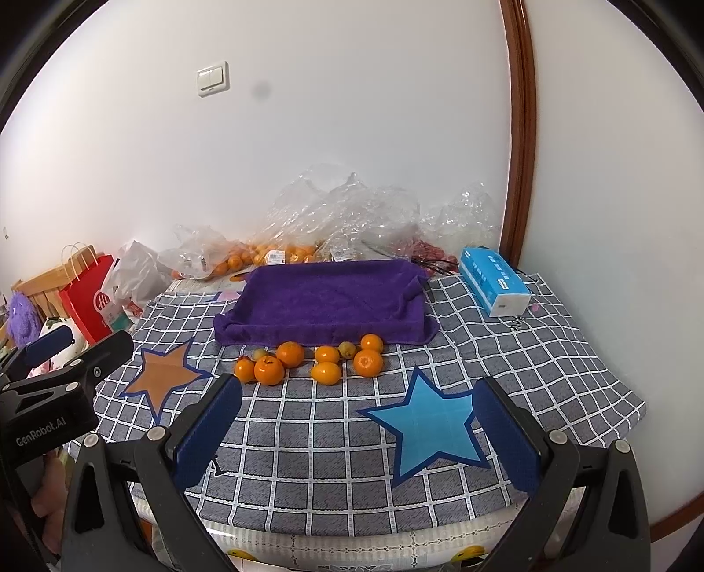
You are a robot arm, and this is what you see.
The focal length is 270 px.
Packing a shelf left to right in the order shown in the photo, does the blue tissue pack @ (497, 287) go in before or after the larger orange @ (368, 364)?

After.

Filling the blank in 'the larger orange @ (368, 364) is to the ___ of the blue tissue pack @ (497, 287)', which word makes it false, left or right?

Right.

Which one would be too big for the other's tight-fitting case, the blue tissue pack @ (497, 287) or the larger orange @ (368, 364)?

The blue tissue pack.

